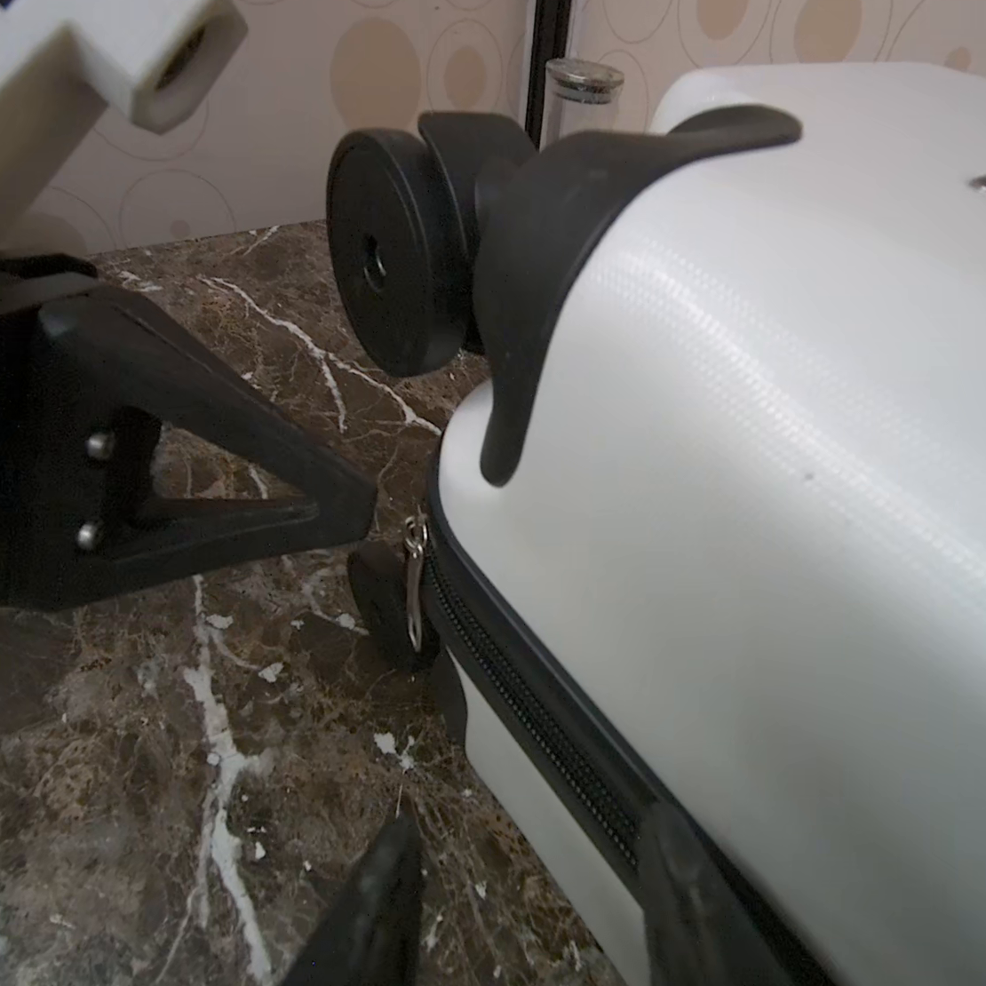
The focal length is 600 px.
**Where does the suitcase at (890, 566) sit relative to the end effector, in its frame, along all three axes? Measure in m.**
0.047 m to the right, then 0.045 m up, then 0.005 m forward.

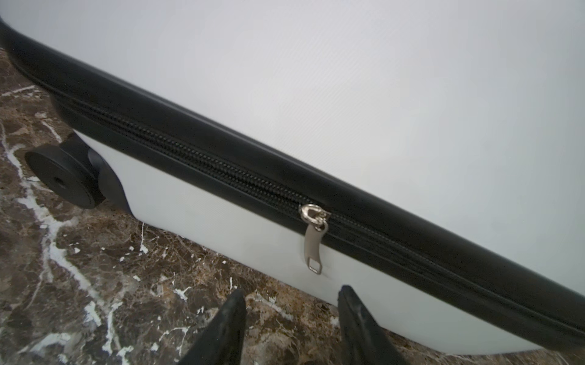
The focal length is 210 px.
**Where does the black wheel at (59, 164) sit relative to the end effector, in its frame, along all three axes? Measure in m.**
0.167 m to the left, then 0.033 m up, then 0.072 m forward.

